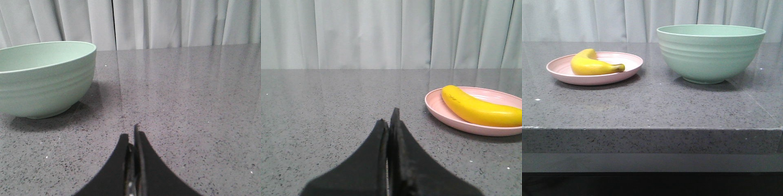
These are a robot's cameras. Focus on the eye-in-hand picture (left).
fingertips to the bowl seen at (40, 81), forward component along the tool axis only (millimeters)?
140
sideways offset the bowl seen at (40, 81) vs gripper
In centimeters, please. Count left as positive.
11.4
